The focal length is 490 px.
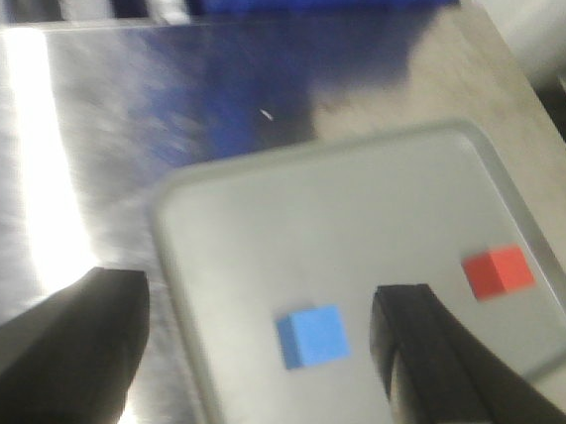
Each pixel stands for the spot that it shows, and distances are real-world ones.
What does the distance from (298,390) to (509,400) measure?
0.291 meters

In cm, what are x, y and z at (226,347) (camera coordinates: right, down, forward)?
(-3.9, 9.3, 34.2)

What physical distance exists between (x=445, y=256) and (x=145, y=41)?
0.324 m

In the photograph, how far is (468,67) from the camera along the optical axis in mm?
565

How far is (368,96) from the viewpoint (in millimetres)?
492

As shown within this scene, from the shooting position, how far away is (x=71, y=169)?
351 mm

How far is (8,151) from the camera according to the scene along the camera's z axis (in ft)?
1.116

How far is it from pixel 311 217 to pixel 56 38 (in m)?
0.254

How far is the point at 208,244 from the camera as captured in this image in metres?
0.365

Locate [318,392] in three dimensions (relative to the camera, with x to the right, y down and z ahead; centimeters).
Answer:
(2.5, 12.8, 35.8)

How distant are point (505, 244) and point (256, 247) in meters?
0.247

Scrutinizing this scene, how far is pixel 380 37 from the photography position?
53.5cm

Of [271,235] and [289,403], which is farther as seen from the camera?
[271,235]

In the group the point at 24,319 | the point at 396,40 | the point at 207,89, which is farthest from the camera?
the point at 396,40

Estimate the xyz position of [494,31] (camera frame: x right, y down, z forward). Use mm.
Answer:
(255, -220, 607)

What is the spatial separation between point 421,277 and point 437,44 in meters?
0.287

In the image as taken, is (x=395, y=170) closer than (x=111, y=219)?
No

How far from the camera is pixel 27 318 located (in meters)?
0.089

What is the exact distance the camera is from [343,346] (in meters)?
0.336

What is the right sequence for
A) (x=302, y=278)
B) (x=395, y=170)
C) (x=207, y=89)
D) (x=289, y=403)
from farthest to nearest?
(x=395, y=170), (x=207, y=89), (x=302, y=278), (x=289, y=403)

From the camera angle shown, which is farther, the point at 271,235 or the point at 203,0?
the point at 203,0

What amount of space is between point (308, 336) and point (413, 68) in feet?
1.098

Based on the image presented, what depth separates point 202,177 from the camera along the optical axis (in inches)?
14.68
